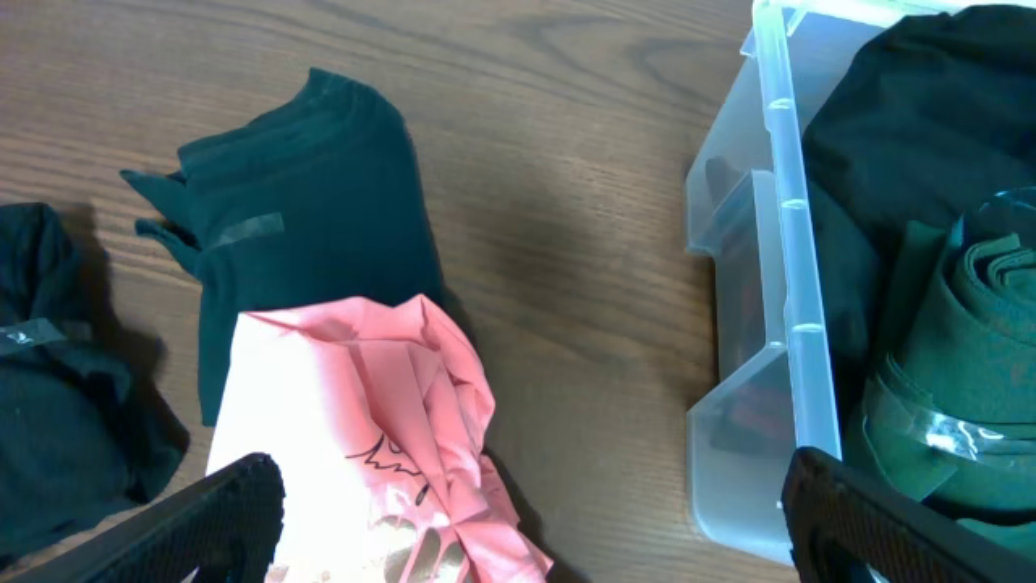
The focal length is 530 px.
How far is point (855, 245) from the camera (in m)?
0.227
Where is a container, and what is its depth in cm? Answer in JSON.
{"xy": [785, 75], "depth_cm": 22.0}
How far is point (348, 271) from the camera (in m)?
0.276
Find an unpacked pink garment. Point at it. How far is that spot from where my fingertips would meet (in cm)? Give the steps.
Where the fingertips would meet: at (516, 478), depth ≈ 9.5 cm
Unpacked pink garment: at (358, 397), depth ≈ 21.3 cm
Forward = object depth − fingertip depth = 21.3 − 9.5 = 11.8 cm
Right of the fingertips ≈ -6.6 cm
Down from the fingertips ≈ 0.9 cm
Straight-line distance = √(forward² + right² + down²) = √(11.8² + (-6.6)² + 0.9²) = 13.6 cm
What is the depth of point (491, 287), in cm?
31.4
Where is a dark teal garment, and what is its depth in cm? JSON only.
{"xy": [297, 229], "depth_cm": 27.7}
